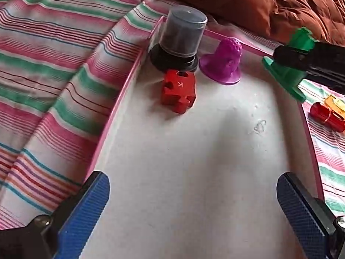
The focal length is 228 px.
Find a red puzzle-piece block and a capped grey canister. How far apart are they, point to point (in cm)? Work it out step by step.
Red puzzle-piece block: pixel (179, 90), depth ≈ 21.9 cm
Capped grey canister: pixel (181, 38), depth ≈ 23.0 cm
Offset across the image ≈ 5.7 cm
Depth offset = 23.0 - 21.9 = 1.1 cm
Distance = √(offset across the image² + depth offset²) = √(5.7² + 1.1²) = 5.8 cm
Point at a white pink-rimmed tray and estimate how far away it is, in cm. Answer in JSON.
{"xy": [195, 184], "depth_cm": 17.9}
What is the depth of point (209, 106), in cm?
24.0
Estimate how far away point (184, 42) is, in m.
0.233
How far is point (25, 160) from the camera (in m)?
0.133
